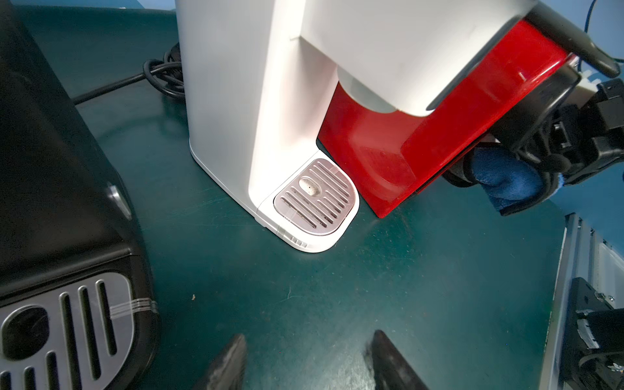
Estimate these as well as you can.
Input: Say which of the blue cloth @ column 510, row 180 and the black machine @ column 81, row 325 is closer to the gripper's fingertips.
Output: The black machine
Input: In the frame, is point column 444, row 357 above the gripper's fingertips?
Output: No
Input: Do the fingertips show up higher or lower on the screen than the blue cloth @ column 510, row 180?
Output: Lower
